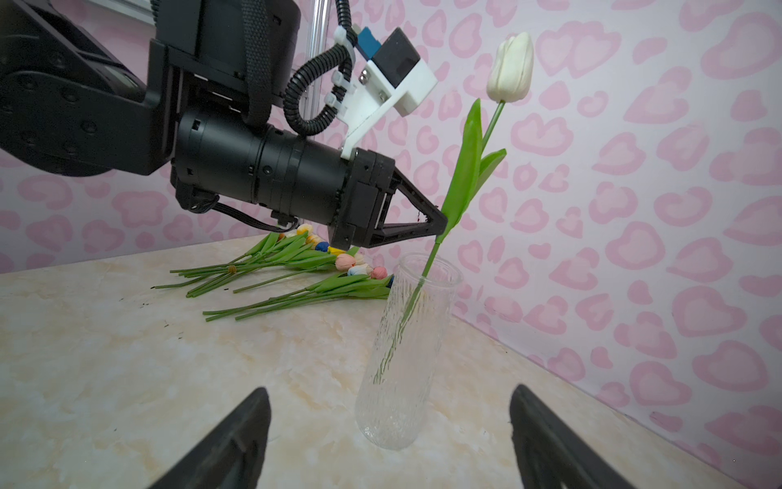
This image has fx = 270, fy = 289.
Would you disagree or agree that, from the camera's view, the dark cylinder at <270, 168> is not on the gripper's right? agree
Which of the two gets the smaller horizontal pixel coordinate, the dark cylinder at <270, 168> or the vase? the dark cylinder
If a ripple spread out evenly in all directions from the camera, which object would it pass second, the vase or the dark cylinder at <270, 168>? the vase
